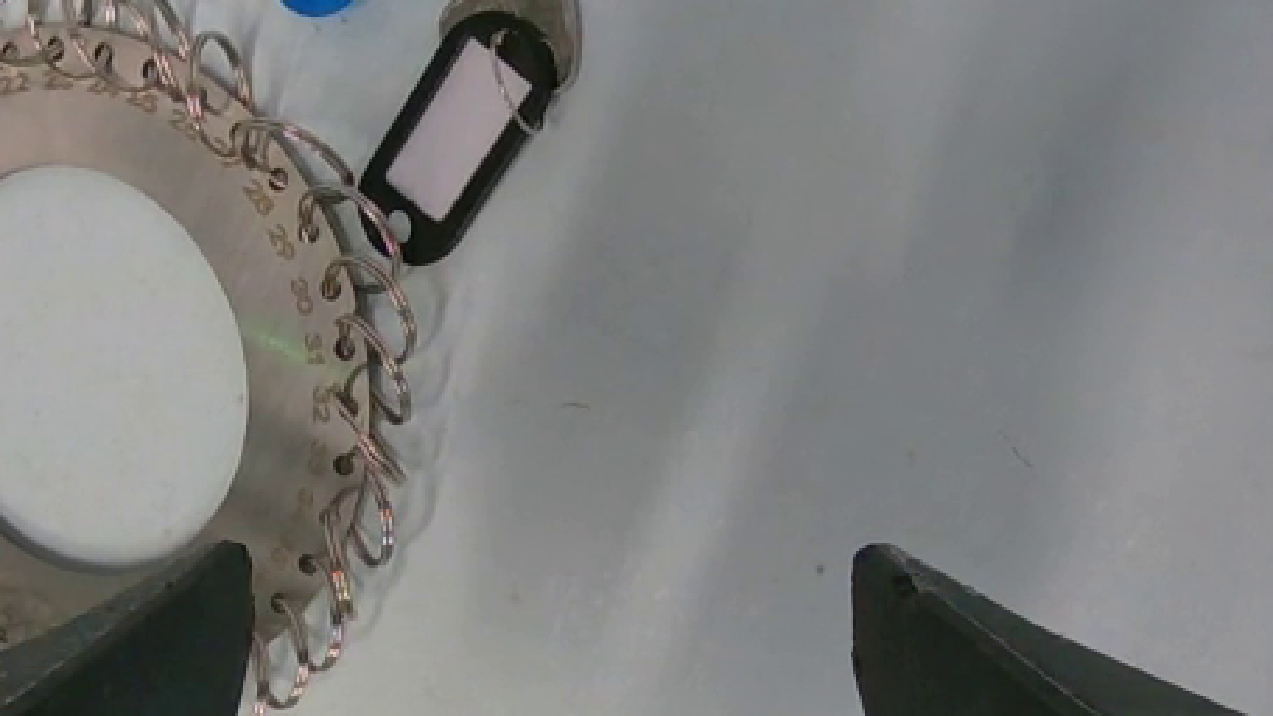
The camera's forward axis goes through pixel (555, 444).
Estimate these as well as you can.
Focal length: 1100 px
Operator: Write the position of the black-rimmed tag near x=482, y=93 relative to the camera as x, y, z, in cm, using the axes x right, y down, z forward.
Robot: (-1.3, -6.2, 19.3)
